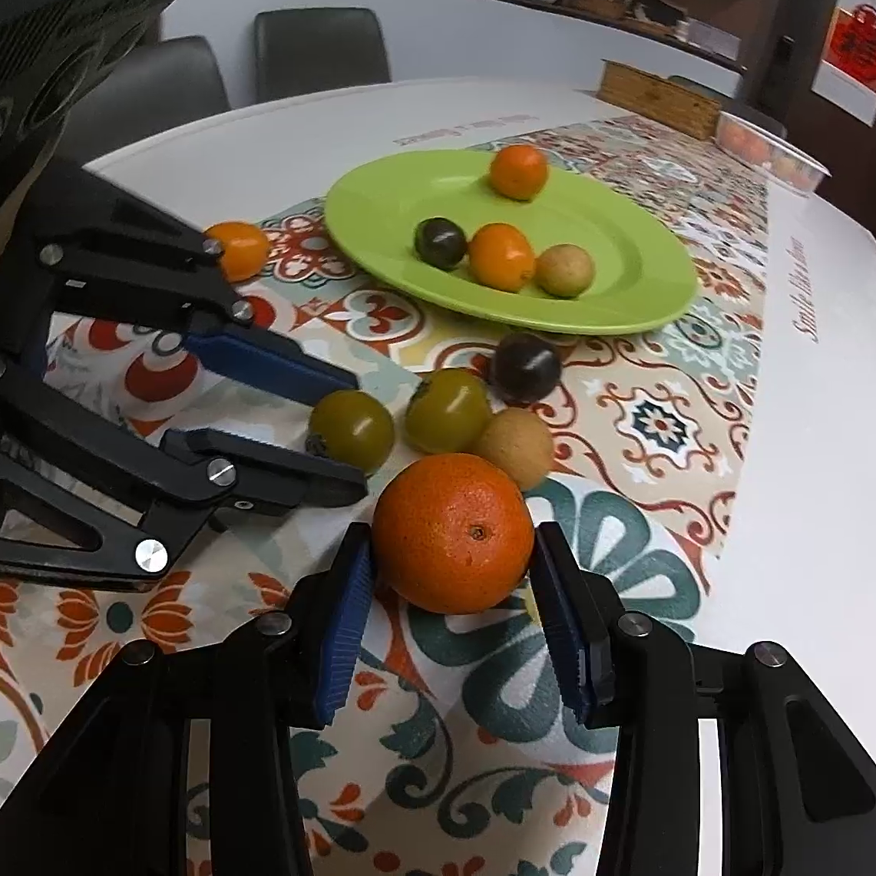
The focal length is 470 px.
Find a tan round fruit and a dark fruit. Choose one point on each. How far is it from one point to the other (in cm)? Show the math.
Tan round fruit: pixel (517, 441), depth ~ 14.3 cm
Dark fruit: pixel (525, 368), depth ~ 17.2 cm
Offset in the image plane ~ 2.6 cm
Depth offset = 17.2 - 14.3 = 2.9 cm
Straight-line distance = sqrt(offset in the image plane**2 + depth offset**2) = sqrt(2.6**2 + 2.9**2) = 3.9 cm
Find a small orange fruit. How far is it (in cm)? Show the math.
Position in the image: (453, 523)
Opposite edges: (372, 533), (533, 533)
Size in the image = 533 - 372 = 161 px
Actual size ~ 3.8 cm
Distance from the camera = focal length * actual size / size in the image = 470 * 3.8 / 161 = 11.1 cm
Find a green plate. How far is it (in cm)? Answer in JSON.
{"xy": [645, 285], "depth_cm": 24.0}
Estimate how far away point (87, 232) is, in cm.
9.6
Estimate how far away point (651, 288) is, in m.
0.23
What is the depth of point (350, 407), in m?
0.14
